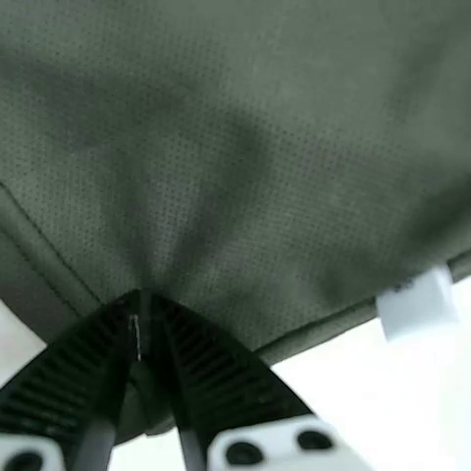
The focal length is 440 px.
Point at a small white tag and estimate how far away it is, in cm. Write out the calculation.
Position in the image: (417, 303)
Opposite edges: (409, 281), (425, 328)
Apparent size = √((425 - 409)² + (328 - 281)²) = 50 px
Real size ≈ 1.3 cm
Depth = focal length × real size / apparent size = 440 × 1.3 / 50 = 11.4 cm
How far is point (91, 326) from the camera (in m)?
0.106
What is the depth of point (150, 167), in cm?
11.4
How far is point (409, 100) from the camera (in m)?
0.109
